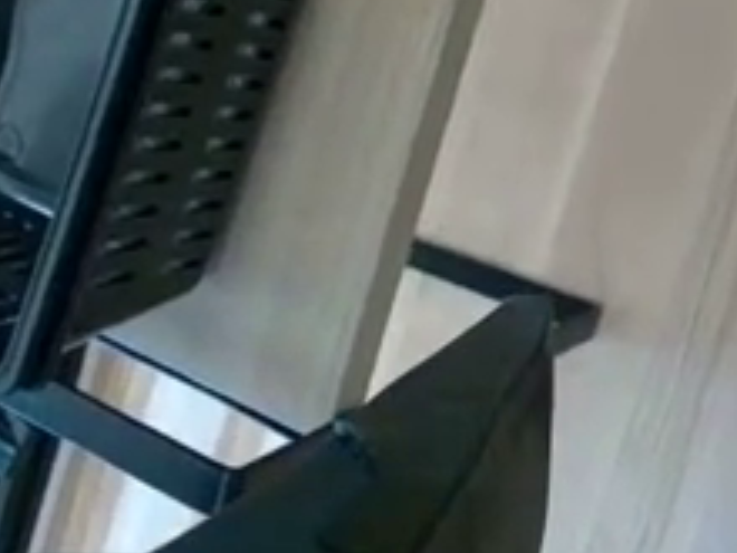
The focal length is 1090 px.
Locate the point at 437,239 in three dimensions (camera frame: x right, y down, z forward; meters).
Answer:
(0.026, -0.014, 0.404)

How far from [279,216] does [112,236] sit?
4.5 centimetres

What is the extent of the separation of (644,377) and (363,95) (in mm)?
170

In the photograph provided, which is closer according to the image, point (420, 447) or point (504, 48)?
point (420, 447)

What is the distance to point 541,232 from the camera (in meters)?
0.38

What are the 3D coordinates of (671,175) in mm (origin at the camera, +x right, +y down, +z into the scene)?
(101, -33, 354)

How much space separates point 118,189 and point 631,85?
0.676 ft

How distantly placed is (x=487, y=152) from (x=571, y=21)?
2.20 inches

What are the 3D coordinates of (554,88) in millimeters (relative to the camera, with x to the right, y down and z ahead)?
(65, -66, 377)

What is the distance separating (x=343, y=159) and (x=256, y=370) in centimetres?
5.2

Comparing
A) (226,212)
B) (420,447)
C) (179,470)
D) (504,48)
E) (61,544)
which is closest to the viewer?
(420,447)

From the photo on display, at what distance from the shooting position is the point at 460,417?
0.08 m

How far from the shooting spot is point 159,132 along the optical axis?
21.8 centimetres

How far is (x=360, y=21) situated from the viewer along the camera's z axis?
0.24 m

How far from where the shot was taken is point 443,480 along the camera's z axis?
7.0 cm

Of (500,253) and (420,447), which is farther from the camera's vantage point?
(500,253)

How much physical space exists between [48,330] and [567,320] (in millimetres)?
199

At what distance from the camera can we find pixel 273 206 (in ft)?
0.83

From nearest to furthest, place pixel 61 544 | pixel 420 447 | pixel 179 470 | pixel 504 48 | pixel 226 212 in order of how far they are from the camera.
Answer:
pixel 420 447 → pixel 179 470 → pixel 226 212 → pixel 504 48 → pixel 61 544

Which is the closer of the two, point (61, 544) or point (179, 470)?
point (179, 470)

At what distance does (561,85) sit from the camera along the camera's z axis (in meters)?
0.38

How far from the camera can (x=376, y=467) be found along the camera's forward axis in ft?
0.24

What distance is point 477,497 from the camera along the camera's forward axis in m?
0.07
